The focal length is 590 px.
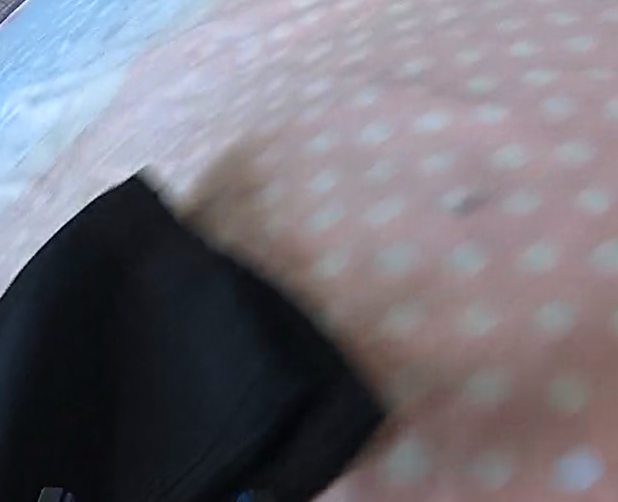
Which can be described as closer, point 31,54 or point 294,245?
point 294,245

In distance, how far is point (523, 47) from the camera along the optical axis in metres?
0.192

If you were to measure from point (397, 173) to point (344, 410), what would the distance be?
0.078m

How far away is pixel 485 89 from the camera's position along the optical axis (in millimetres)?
187

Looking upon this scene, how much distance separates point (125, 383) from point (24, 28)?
3.323ft

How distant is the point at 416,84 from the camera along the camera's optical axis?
205 millimetres

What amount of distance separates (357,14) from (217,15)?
6.01 inches

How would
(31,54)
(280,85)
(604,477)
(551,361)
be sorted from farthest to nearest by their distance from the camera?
(31,54) > (280,85) > (551,361) > (604,477)

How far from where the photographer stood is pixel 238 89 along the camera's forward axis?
276 millimetres

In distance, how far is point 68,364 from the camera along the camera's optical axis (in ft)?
0.532

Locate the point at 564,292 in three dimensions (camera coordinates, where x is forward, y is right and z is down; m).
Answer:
(0.138, 0.065, 0.008)

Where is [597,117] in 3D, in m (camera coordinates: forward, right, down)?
(0.161, 0.089, -0.043)

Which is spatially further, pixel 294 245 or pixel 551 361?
pixel 294 245

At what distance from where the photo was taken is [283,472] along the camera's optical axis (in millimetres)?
130

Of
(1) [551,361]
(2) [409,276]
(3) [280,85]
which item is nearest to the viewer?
(1) [551,361]

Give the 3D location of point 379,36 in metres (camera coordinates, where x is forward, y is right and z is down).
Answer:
(0.240, 0.034, -0.091)

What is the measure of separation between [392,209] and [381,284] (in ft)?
0.083

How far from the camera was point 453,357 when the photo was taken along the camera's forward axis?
141mm

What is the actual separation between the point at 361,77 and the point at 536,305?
4.77 inches

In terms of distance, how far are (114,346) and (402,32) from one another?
0.170 meters

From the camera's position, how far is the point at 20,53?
2.576 ft

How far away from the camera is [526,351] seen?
135 millimetres

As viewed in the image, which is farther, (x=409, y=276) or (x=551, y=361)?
(x=409, y=276)
